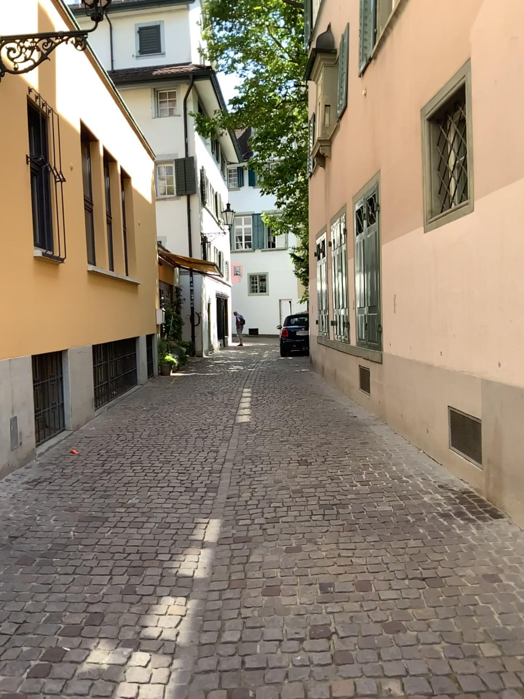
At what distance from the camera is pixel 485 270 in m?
4.11

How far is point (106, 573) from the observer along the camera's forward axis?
129 inches

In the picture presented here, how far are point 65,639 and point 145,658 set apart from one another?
42 cm

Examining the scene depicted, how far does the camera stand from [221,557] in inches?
136

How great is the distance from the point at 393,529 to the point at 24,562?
2.26 m

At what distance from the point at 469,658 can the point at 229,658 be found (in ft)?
3.27

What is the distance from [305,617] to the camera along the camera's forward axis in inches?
108

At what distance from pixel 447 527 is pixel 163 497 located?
2132mm

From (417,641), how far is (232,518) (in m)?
1.80

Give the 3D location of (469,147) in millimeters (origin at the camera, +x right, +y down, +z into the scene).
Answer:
(1505, -1458, 4227)

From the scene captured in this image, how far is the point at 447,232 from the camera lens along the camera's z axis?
186 inches

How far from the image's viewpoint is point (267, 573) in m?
3.22

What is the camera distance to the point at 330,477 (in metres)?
4.89

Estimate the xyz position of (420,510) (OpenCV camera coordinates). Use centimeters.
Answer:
(109, 113, 402)

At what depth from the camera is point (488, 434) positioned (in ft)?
13.6

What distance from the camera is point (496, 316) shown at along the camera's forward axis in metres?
3.97

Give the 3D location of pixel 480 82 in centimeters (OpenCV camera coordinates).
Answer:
(150, -183, 400)
